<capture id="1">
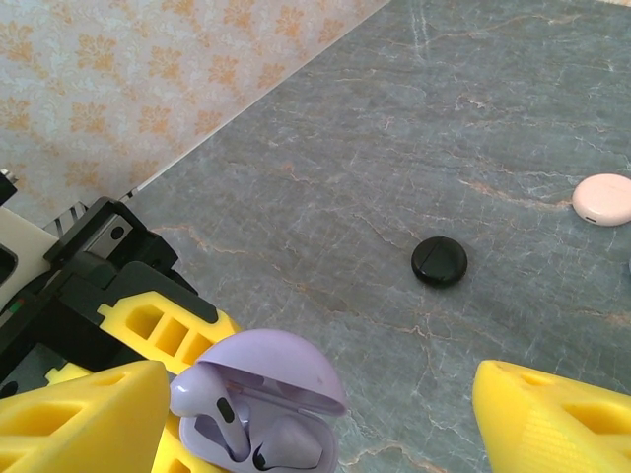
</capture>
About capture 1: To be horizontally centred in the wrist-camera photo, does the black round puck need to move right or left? left
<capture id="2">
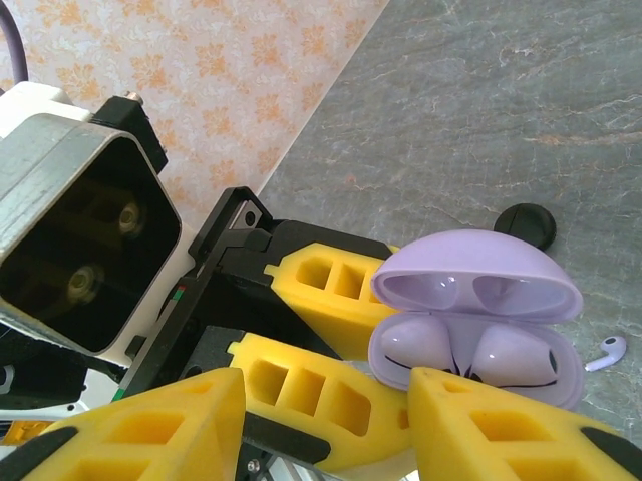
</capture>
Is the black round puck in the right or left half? right
